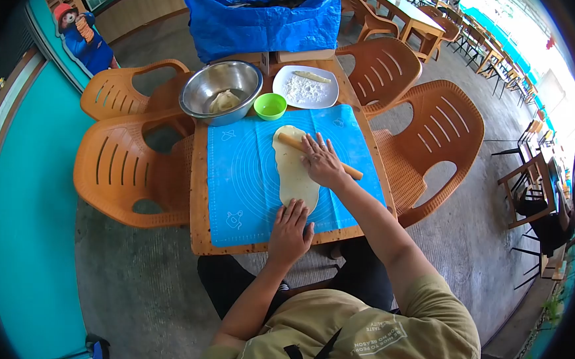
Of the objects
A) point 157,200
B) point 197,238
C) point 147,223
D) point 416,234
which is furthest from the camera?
point 416,234

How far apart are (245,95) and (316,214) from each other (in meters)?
0.453

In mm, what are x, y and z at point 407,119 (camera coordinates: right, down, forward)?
(1006, -508, 1428)

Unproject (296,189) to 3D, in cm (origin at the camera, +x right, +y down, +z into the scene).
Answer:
(2.5, 2.7, 55.4)

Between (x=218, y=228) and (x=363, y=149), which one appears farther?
(x=363, y=149)

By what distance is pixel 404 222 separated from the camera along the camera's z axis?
76.4 cm

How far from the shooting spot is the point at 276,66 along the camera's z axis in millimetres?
751

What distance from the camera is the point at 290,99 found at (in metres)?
0.661

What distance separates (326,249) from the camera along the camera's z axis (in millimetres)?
1025

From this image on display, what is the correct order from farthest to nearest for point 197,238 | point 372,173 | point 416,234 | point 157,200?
point 416,234 → point 157,200 → point 372,173 → point 197,238

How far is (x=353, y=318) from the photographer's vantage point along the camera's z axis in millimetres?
248

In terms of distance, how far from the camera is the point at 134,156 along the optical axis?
76.2 centimetres

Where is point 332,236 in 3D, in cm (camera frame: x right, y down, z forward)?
(12.0, 15.0, 51.0)

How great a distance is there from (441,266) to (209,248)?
1467mm

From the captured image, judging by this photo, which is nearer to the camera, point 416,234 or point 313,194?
point 313,194

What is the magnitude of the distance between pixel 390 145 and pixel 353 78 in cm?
46.2

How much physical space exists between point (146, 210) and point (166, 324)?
0.789 m

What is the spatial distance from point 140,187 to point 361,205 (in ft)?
2.982

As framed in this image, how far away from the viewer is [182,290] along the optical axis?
0.956 meters

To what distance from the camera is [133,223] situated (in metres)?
0.601

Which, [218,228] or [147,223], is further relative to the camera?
[147,223]

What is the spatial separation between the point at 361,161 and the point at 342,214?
6.93 inches

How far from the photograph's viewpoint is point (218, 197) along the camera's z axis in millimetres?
539
